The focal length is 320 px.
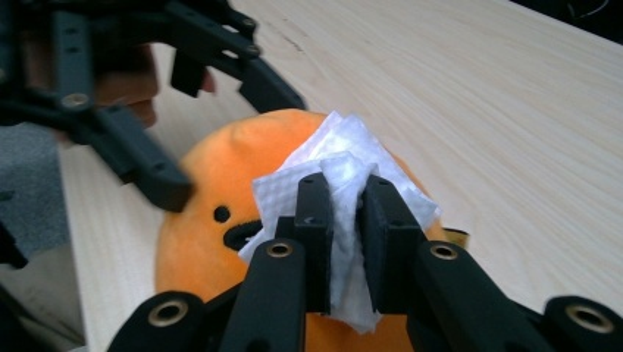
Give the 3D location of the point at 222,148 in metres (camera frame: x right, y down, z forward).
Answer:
(-0.033, -0.010, 0.120)

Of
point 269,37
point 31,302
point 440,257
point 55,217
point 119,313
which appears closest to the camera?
point 440,257

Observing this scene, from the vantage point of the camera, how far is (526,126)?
0.958 ft

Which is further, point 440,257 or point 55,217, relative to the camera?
point 55,217

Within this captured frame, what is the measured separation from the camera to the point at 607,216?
0.751 ft

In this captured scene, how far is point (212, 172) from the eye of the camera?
0.114 meters

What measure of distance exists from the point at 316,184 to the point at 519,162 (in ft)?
0.802

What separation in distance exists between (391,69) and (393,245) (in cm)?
32.1

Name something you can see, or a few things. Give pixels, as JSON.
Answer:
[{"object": "folded white wipe", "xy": [346, 157]}]

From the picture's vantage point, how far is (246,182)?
0.358 feet

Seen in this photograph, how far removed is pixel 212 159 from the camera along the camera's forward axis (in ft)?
0.387

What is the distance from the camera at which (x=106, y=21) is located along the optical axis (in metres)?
0.145

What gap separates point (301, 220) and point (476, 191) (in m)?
0.215

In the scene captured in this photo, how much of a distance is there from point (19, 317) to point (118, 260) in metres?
0.132

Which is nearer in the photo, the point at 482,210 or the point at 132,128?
the point at 132,128

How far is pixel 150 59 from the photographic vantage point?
182mm

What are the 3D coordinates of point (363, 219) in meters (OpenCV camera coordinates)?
(0.015, 0.012, 0.089)

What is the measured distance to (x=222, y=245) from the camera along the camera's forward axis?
99 millimetres
